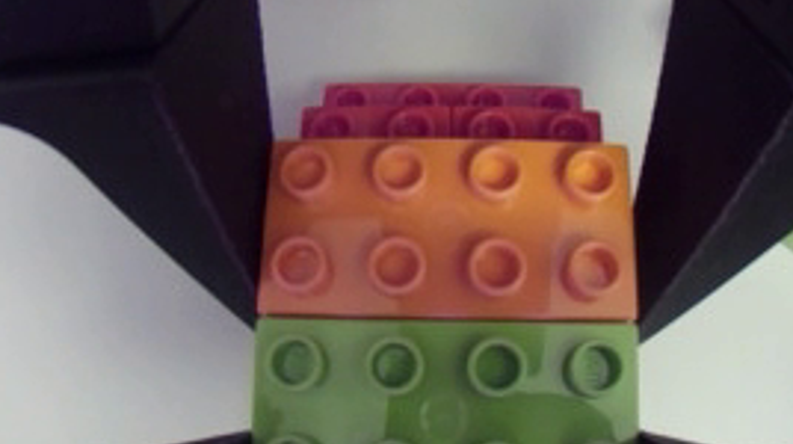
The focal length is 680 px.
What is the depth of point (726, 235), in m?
0.099
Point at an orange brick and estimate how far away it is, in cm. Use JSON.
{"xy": [436, 229], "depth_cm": 12.4}
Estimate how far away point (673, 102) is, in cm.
11.1
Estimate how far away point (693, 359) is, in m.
0.163
